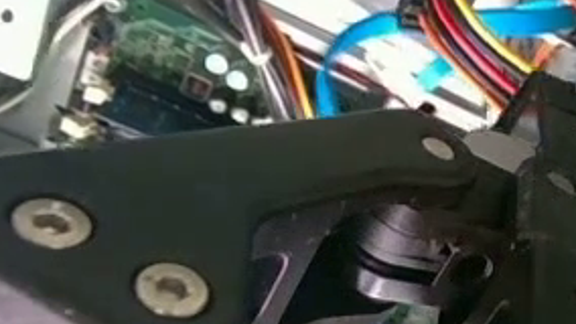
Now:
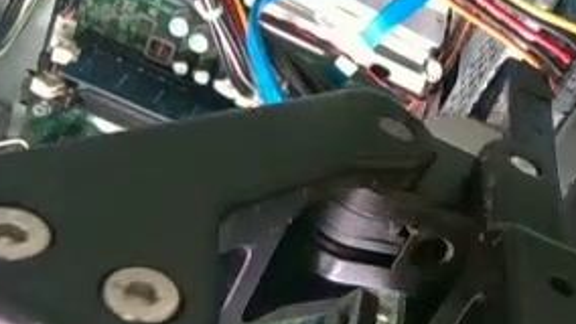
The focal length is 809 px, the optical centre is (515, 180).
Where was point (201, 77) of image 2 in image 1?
[240, 116]
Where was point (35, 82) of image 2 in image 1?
[65, 120]
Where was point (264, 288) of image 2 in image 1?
on the gripper
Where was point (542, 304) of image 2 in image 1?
on the gripper
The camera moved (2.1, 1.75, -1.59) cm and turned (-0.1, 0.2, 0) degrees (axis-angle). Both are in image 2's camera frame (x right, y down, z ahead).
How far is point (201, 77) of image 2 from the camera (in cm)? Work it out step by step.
In image 1: (240, 116)
Lens distortion: small
With the camera's turn undone = (240, 116) rotated by (0.1, -0.2, 0) degrees = (237, 115)
Shift in y = 115 - 77 = 38 px
Pixels from centre = 115 - 180 = -65 px
Depth = (focal length * move down - pixels from centre * move ahead) / shift = (809 * 1.75 - (-65) * (-1.59)) / 38 = (1415.75 - 103.35) / 38 = 1312.4 / 38 = 34.5 cm
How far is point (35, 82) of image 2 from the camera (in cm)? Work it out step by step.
In image 1: (65, 120)
Lens distortion: too large to triangulate
Depth ≈ 33.1 cm
